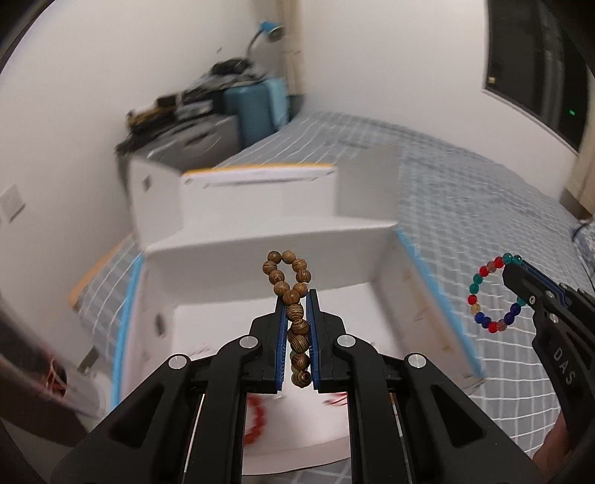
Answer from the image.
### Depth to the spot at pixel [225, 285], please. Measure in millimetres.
300 millimetres

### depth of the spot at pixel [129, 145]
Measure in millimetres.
540 millimetres

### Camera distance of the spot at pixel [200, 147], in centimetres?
68.2 centimetres

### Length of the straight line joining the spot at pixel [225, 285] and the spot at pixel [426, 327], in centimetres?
26.7 centimetres

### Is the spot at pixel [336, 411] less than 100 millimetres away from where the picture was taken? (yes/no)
no

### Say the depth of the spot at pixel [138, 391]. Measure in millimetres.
45 millimetres

